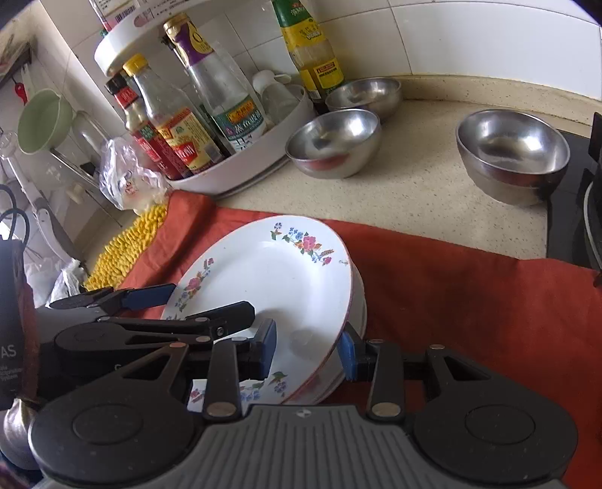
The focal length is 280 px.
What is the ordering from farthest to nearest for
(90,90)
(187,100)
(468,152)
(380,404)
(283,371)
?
(90,90)
(187,100)
(468,152)
(283,371)
(380,404)

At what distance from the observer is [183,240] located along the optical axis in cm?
36.4

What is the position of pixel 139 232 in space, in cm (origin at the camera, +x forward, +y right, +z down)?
(44.0, -29.2, -4.9)

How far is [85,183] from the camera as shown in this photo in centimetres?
51.6

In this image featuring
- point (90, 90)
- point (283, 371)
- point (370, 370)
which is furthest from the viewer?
point (90, 90)

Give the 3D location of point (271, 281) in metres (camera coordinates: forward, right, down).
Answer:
(0.188, -0.021, 0.014)

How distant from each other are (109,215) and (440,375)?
2.908 ft

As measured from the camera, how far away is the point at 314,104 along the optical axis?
43.5 centimetres

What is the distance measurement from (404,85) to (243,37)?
1.161 ft

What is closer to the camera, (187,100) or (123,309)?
(123,309)

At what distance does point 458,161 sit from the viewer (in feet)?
0.876

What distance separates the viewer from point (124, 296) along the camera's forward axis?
0.672ft

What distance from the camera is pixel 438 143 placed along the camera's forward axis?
0.299 m

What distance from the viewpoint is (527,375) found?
4.86 inches

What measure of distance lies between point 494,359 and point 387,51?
1.485ft

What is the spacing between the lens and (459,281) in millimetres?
188

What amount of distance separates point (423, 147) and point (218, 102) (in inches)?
10.50

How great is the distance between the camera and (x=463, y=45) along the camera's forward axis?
0.869 ft

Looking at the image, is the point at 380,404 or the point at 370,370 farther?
the point at 370,370

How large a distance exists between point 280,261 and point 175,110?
10.99 inches

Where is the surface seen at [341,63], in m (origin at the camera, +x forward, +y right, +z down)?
(0.411, 0.069, -0.354)

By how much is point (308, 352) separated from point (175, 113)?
0.346 metres

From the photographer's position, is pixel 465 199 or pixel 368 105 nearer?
pixel 465 199
